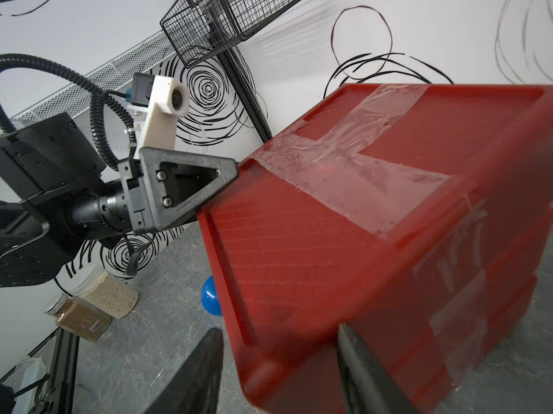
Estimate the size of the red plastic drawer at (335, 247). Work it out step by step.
Physical size ≈ 23.7 cm
Endpoints: (206, 247), (542, 249)
Apparent size = √((542 - 206)² + (249 - 247)²) = 336 px
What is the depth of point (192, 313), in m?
0.45
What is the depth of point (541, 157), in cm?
11.3
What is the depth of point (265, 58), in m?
0.63
